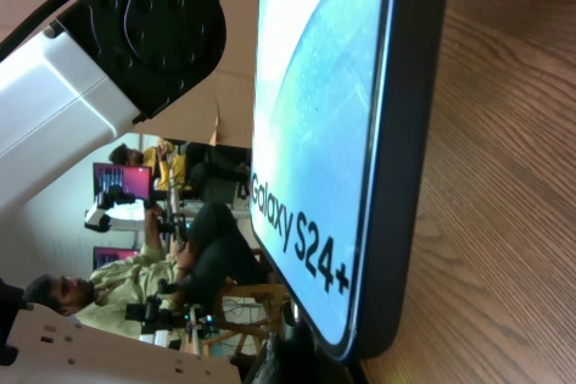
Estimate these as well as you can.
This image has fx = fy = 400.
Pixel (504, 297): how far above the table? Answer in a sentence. Its height is 0 millimetres.
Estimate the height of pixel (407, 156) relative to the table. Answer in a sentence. Its height is 220 millimetres.
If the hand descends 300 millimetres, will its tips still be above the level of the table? no
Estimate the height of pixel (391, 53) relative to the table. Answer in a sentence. Its height is 225 millimetres.
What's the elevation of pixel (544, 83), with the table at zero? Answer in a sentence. It's 0 millimetres up.
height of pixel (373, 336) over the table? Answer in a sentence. It's 219 millimetres up.
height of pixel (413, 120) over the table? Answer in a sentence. Its height is 221 millimetres.
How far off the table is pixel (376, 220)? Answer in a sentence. Its height is 222 millimetres.
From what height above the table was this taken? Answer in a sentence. It's 251 millimetres up.
